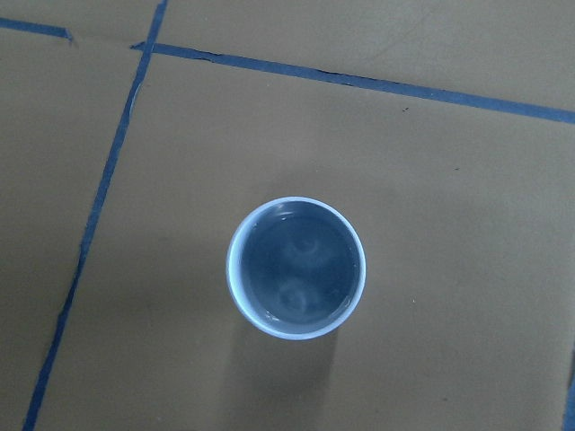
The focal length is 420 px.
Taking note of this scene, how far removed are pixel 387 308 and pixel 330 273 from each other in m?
0.054

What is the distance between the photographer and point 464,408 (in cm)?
30.6

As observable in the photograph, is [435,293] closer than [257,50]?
Yes

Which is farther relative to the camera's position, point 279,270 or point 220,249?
point 220,249

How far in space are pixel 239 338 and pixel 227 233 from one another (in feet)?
0.282

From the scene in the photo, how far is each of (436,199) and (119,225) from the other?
268mm

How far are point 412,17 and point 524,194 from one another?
0.582ft

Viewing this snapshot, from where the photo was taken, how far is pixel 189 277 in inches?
13.65

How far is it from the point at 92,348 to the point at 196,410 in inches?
4.03

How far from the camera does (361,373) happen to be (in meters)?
0.318

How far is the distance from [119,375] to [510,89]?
1.305 feet

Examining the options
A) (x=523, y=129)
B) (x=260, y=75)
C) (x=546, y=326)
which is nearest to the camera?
(x=546, y=326)

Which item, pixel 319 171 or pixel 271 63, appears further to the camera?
pixel 271 63

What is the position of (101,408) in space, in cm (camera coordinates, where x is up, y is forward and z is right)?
(-15.8, 33.7, -15.2)

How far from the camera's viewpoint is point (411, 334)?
31.9 cm

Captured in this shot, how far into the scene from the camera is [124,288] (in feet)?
1.154

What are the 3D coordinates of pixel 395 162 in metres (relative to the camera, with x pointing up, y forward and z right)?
(0.042, 0.342, 0.088)

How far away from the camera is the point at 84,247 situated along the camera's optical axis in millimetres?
362

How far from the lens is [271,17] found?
378mm

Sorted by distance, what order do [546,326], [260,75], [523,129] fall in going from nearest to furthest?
1. [546,326]
2. [523,129]
3. [260,75]

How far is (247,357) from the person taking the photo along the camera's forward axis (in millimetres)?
330

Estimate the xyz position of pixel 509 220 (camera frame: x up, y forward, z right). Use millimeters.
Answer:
(-5, 324, 172)

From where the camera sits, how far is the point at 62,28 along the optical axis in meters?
0.404
